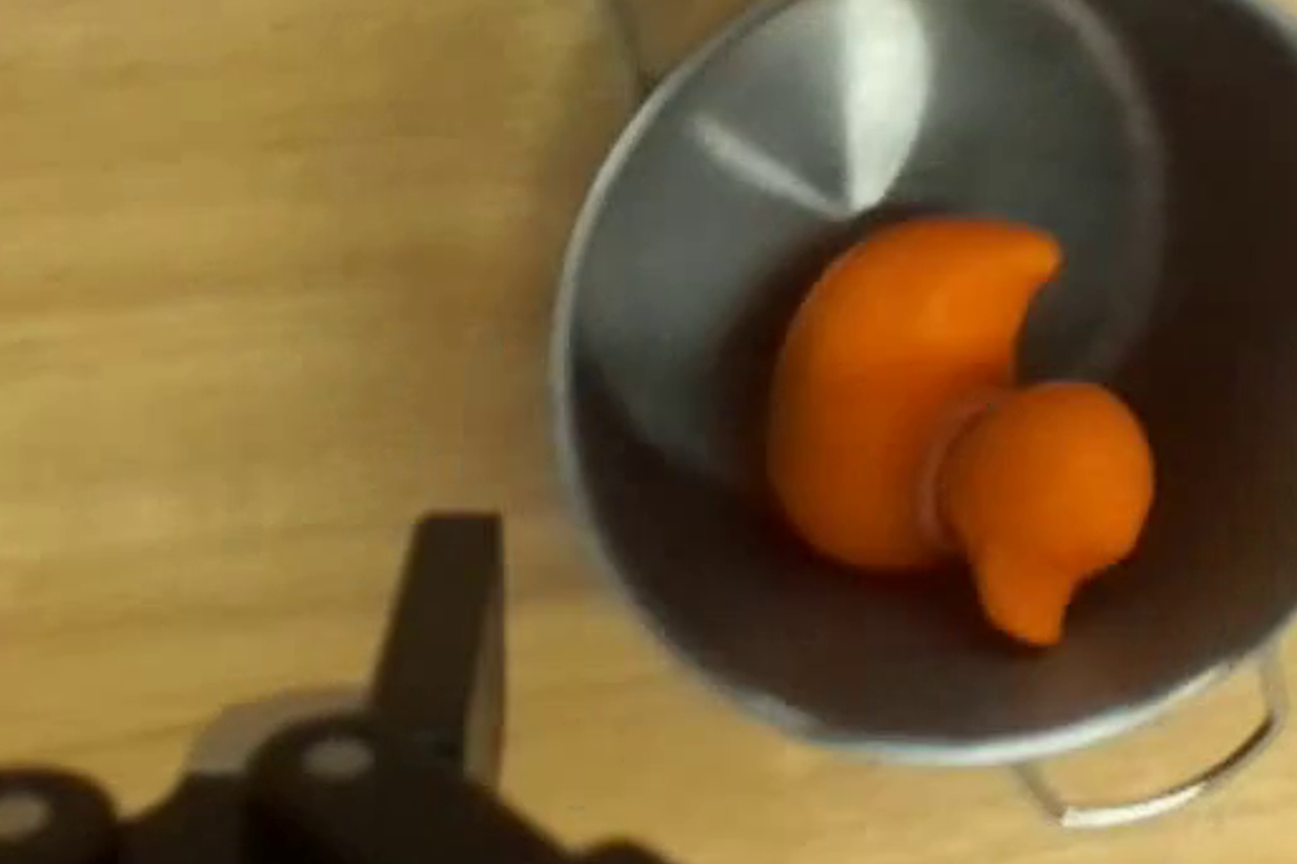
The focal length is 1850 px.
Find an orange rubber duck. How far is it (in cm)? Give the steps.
Location: (943, 467)
Opposite edges: (789, 331), (1151, 489)
Size in pixels = √((1151 − 789)² + (489 − 331)²) = 395 px
True size ≈ 5.1 cm
Distance = focal length × true size / size in pixels = 1850 × 5.1 / 395 = 23.9 cm
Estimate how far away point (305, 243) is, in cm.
25.3
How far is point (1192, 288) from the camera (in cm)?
24.9
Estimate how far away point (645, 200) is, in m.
0.247
